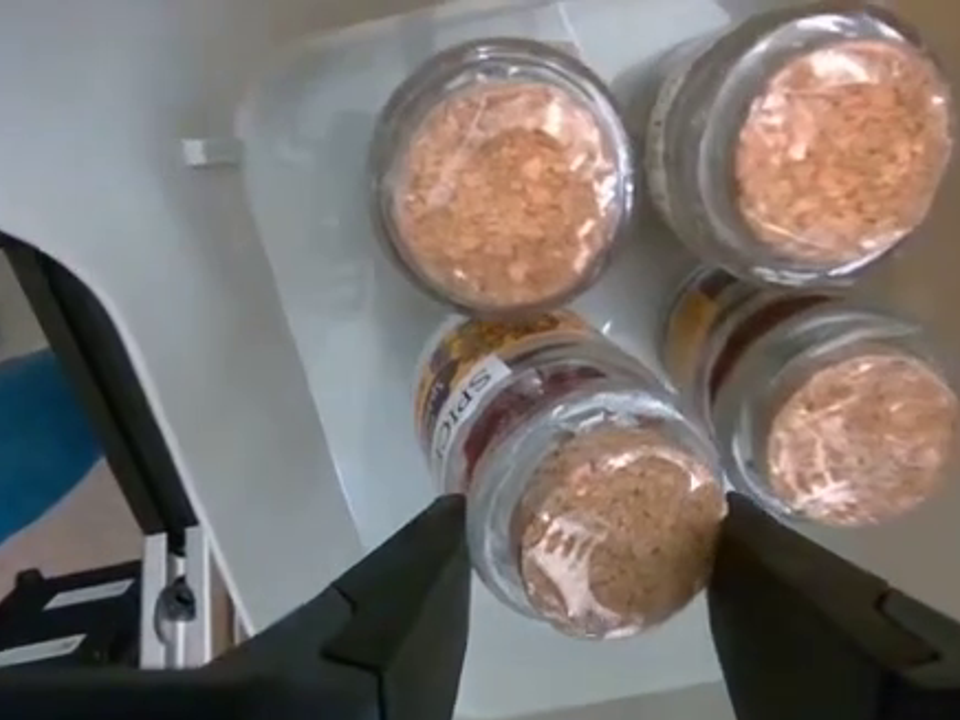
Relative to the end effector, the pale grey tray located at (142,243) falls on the left.
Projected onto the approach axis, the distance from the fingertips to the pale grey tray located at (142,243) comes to 19 millimeters.
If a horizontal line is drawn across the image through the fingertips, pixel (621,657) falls below it.
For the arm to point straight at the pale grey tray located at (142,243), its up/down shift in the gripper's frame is 39 millimeters up.
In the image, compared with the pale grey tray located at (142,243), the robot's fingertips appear lower.
